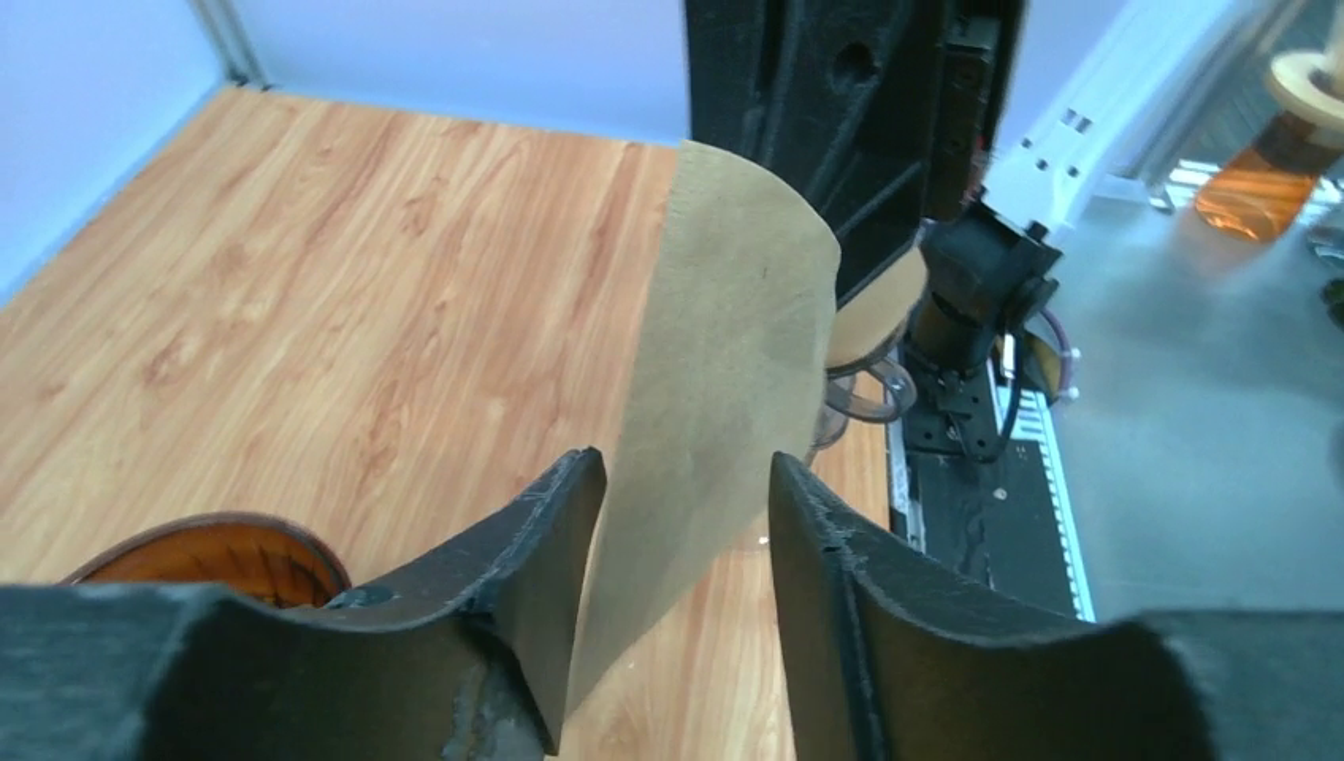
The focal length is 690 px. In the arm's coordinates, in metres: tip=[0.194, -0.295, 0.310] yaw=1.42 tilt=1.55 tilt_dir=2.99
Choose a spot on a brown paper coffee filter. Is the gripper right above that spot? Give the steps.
Brown paper coffee filter: pixel (739, 313)
Where the gripper would land: (677, 466)
Error right in the picture ≈ 0.010 m
Error up in the picture ≈ 0.007 m
Picture right, in the arm's axes = (cos(yaw), sin(yaw)) = (cos(1.42), sin(1.42)) = (0.150, 0.989)
Picture up, in the arm's axes = (-sin(yaw), cos(yaw)) = (-0.989, 0.150)
Move = error right × picture right + error up × picture up = 0.010 × (0.150, 0.989) + 0.007 × (-0.989, 0.150) = (-0.005, 0.011) m
New position = tip + move = (0.194, -0.295) + (-0.005, 0.011) = (0.189, -0.284) m
Length of the move = √((-0.005)² + 0.011²) = 0.012 m
Lined up (within 0.02 m)? 0.012 < 0.02, so yes
